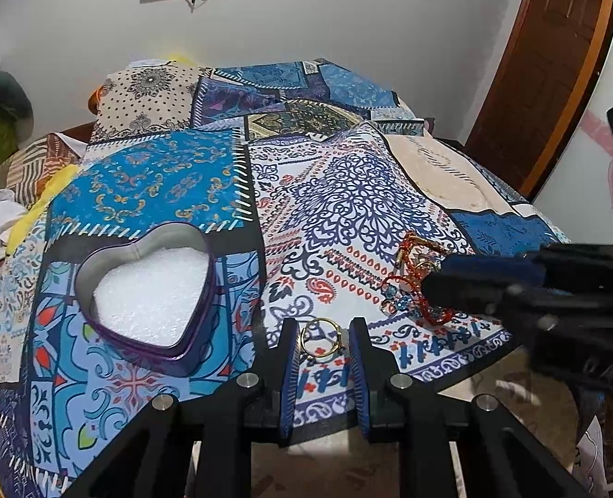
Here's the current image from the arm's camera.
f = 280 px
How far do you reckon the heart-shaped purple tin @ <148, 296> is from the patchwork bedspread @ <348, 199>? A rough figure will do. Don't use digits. fifteen centimetres
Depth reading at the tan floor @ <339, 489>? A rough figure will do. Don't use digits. eight centimetres
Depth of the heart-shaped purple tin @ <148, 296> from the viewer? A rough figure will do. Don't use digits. sixteen centimetres
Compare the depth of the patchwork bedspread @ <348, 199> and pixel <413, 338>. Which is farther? the patchwork bedspread @ <348, 199>
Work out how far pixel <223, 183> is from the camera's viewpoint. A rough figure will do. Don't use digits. twenty-six centimetres
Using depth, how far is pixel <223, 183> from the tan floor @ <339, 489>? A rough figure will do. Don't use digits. twenty-six centimetres
